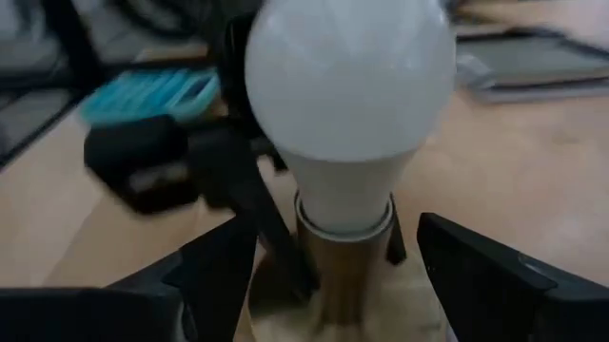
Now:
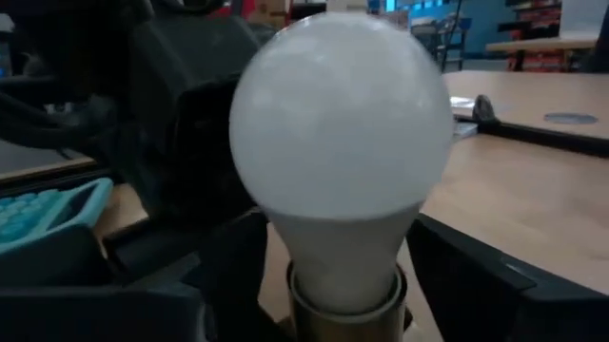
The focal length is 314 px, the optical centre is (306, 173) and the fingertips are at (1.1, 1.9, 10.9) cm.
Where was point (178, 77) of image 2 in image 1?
[234, 1]
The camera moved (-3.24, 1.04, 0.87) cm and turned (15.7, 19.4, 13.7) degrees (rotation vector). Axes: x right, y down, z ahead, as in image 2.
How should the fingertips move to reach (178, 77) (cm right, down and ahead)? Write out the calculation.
Same point in image 1: (234, 1)
Lens distortion: small
Corrected for the turn = (234, 1) rotated by (-15.7, -19.4, -13.7) degrees = (90, 117)
Shift in x = 90 - 178 = -88 px
Pixels from centre = 90 - 306 = -216 px
Depth = (focal length * move right - pixels from centre * move ahead) / shift = (314 * (-3.24) - (-216) * 0.87) / (-88) = (-1017.36 - (-187.92)) / (-88) = -829.44 / (-88) = 9.4 cm
Right of the camera = (x - centre x) * depth / focal length = (178 - 306) * 9.4 / 314 = -3.8 cm
Down from the camera = (y - centre y) * depth / focal length = (77 - 173) * 9.4 / 314 = -2.9 cm
From the fingertips = (right, down, depth) - fingertips = (-3.8, -2.9, 9.4) - (1.1, 1.9, 10.9) = (-4.9, -4.8, -1.5) cm
Between the fingers? no
